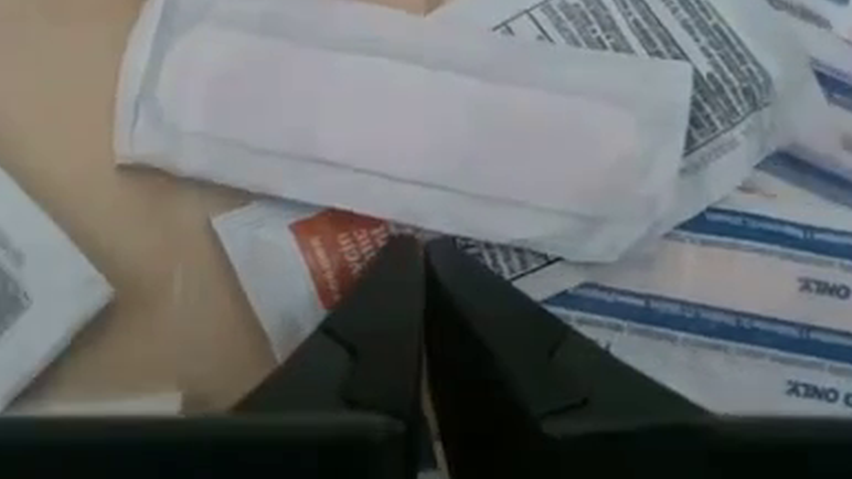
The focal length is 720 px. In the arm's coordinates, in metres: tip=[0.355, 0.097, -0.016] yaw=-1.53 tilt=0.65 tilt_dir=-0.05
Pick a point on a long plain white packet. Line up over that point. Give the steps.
Long plain white packet: at (398, 131)
Spot straight below the gripper: (420, 271)
Offset right in the picture ~ -0.004 m
Offset up in the picture ~ 0.022 m
Picture right, in the arm's axes = (cos(yaw), sin(yaw)) = (cos(-1.53), sin(-1.53)) = (0.041, -0.999)
Picture up, in the arm's axes = (-sin(yaw), cos(yaw)) = (0.999, 0.041)
Move = offset right * picture right + offset up * picture up = -0.004 * (0.041, -0.999) + 0.022 * (0.999, 0.041) = (0.022, 0.005) m
Target = tip + move = (0.355, 0.097) + (0.022, 0.005) = (0.377, 0.102) m
Distance to move = sqrt(0.022**2 + 0.005**2) = 0.023 m
Lined up before moving (within 0.02 m)? 0.023 >= 0.02, so no
